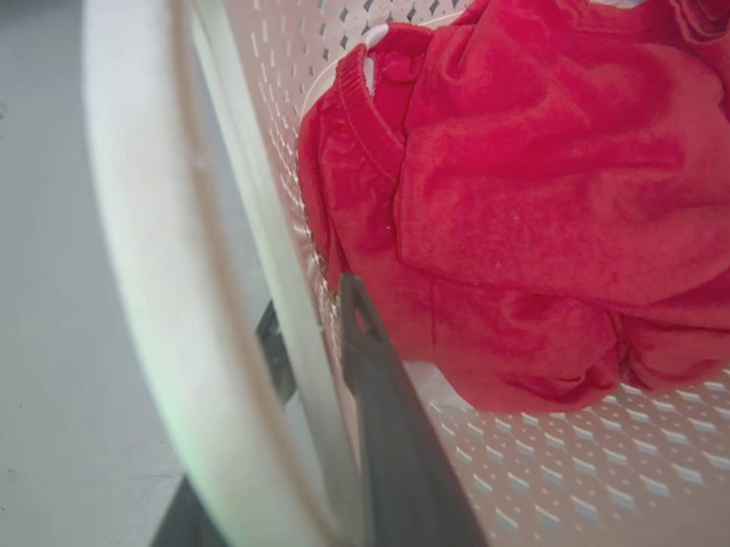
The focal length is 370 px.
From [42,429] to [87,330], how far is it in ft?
0.238

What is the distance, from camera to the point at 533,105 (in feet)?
0.609

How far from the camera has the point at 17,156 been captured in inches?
7.82

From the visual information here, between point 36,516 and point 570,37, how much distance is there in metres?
0.436

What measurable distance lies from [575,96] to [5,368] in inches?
14.50

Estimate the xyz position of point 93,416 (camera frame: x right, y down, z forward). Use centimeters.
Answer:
(-16.7, 8.9, 21.4)

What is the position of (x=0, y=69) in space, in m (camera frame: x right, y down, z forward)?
(-0.231, -0.130, 0.203)

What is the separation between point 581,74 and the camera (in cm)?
20.0

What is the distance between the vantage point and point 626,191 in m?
0.172

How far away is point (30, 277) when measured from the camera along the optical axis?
207mm

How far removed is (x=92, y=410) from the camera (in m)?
0.214

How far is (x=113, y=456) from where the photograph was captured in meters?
0.216

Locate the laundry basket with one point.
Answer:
(607, 470)

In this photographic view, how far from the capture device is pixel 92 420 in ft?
0.704
